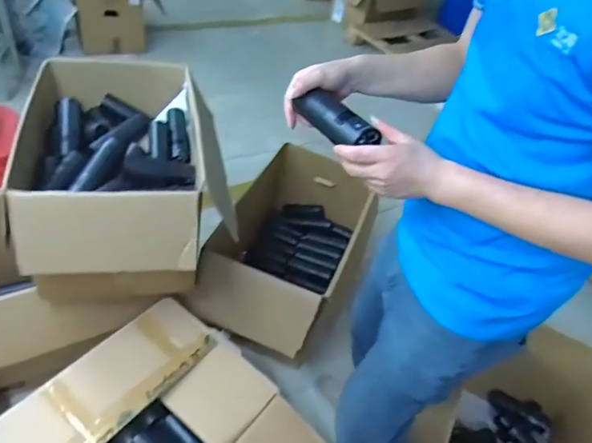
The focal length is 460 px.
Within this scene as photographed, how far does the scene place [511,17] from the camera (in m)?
0.580

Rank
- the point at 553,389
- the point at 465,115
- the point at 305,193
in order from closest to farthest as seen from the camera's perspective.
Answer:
the point at 465,115 < the point at 553,389 < the point at 305,193

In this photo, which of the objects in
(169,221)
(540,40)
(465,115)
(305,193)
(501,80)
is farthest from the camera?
(305,193)

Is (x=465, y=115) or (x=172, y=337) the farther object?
(x=172, y=337)

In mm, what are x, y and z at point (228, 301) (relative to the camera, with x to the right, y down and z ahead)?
(-184, 217, 1259)

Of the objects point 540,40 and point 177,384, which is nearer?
point 540,40

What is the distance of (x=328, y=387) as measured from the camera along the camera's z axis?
1.458 m

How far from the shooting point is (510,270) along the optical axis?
636 mm

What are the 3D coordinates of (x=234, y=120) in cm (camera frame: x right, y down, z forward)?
(-34.0, -55.6, 253.6)

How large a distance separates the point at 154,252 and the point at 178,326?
0.235 meters

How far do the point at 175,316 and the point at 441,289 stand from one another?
0.667 metres

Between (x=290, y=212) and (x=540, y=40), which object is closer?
(x=540, y=40)

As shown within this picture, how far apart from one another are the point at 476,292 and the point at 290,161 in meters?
1.244

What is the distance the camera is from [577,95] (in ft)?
1.647

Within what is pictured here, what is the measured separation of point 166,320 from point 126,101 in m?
0.666

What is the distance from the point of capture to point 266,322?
48.90 inches

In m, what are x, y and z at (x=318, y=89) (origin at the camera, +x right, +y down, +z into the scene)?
(0.034, -0.205, 0.717)

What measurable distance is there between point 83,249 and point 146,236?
123 mm

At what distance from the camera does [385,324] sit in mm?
828

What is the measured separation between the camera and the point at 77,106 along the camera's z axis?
1.220 metres

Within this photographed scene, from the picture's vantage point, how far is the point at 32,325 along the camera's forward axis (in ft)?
3.657

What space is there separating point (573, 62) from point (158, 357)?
3.053ft

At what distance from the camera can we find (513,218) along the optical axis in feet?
1.936
